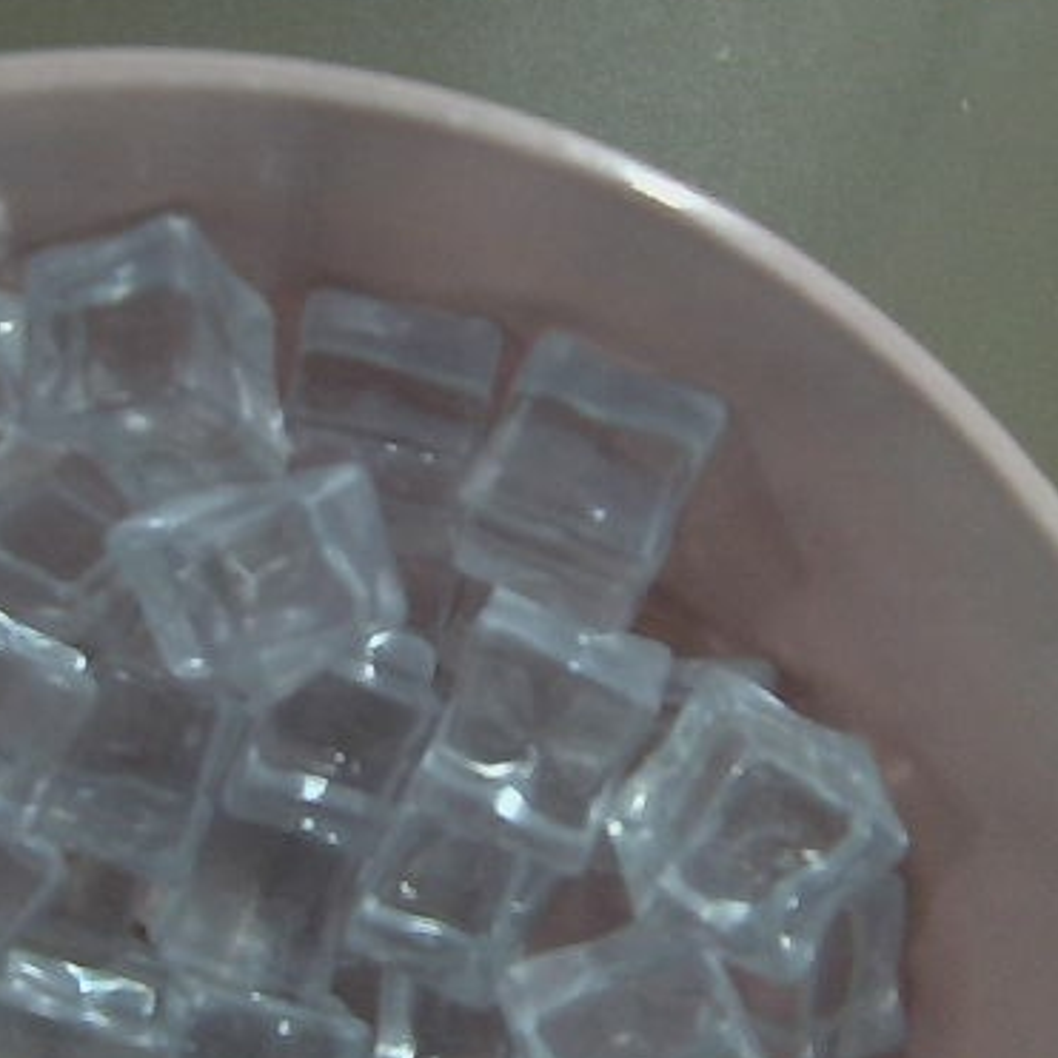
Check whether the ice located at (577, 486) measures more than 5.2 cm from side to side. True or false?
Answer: False
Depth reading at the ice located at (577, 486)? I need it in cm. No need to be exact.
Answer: About 15 cm
